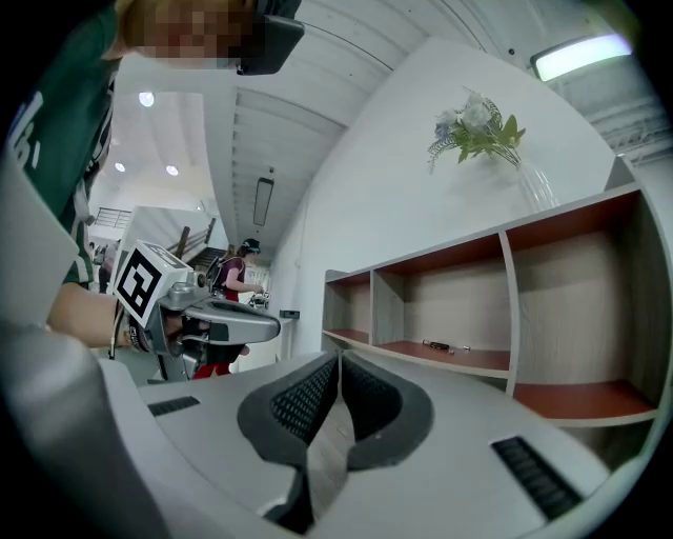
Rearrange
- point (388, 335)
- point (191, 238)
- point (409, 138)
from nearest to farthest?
point (388, 335) < point (409, 138) < point (191, 238)

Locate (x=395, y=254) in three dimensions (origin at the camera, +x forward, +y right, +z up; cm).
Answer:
(54.9, 20.5, 5.6)

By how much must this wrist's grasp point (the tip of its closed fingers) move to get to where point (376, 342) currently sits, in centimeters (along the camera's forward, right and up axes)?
(29.4, 11.0, -14.4)

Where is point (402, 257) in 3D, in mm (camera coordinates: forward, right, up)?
(368, 153, 30)

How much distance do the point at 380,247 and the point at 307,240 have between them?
3.574 ft

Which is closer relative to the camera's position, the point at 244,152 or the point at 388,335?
the point at 388,335

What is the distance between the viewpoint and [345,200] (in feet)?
3.21

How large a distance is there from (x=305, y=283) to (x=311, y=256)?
0.25 meters

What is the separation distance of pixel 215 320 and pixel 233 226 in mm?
3823

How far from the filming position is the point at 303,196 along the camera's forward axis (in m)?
2.28

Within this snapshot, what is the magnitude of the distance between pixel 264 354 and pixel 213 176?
2.25 m

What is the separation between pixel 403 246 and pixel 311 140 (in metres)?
1.76

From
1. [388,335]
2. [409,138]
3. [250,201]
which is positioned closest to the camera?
[388,335]

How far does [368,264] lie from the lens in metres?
0.68

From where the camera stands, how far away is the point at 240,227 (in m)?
3.31

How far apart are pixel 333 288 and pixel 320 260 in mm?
494

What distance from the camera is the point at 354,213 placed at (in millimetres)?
852

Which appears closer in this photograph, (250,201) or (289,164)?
(289,164)

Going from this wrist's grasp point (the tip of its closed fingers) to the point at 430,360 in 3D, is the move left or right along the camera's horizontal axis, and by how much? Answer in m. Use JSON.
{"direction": "right", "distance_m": 0.180}

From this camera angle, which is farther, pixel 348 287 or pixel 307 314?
pixel 307 314

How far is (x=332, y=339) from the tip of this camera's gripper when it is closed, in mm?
619

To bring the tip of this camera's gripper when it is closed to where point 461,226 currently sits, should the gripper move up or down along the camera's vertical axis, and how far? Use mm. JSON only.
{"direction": "up", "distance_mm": 168}

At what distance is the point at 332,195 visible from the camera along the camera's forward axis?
119.8 centimetres

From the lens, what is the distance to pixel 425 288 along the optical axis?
42.5 centimetres

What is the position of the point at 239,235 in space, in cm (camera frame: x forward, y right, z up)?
(360.3, -253.1, 87.9)

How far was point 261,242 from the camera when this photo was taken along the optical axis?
13.041ft

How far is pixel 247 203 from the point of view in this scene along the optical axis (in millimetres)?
2528
